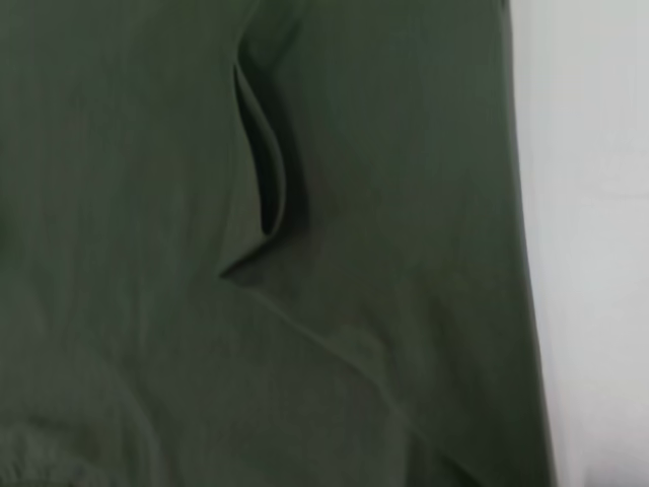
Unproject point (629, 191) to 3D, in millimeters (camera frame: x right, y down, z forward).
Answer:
(94, -17, 195)

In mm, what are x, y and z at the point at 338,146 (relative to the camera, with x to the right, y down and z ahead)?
(3, -40, 251)

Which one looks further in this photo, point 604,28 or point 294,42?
point 294,42

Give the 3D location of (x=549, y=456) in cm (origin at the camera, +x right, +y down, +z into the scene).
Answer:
(6.9, 6.7, 19.6)

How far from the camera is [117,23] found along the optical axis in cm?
35.1

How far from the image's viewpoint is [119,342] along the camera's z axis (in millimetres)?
309

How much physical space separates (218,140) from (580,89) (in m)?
0.161

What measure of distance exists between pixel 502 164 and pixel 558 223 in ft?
0.092

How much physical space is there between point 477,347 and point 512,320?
1.5 centimetres

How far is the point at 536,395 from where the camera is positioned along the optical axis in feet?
0.655

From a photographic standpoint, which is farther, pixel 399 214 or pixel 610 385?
pixel 399 214

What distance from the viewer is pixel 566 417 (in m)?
0.195

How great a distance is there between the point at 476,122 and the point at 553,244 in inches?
2.05

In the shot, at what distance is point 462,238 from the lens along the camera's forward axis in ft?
0.715

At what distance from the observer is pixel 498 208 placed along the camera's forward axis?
0.213 meters

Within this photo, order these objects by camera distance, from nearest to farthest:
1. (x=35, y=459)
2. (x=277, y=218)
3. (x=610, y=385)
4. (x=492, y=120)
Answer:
1. (x=610, y=385)
2. (x=492, y=120)
3. (x=277, y=218)
4. (x=35, y=459)

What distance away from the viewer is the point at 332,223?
247 millimetres

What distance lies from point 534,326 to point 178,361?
6.37 inches

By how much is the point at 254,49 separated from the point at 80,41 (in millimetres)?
142

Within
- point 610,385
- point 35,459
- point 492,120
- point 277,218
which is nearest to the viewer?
point 610,385

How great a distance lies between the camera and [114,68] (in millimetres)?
346

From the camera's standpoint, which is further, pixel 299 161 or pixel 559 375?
pixel 299 161

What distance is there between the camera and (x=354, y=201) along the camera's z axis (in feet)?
0.799
